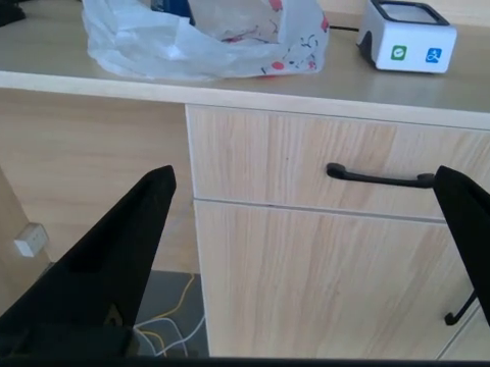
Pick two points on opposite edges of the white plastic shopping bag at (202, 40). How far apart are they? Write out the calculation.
Actual size ~ 28.7 cm
Opposite edges: (87, 40), (328, 40)
Apparent size = 328 - 87 = 241 px
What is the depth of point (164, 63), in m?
0.33
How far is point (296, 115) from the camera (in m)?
0.35
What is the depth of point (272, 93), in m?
0.34
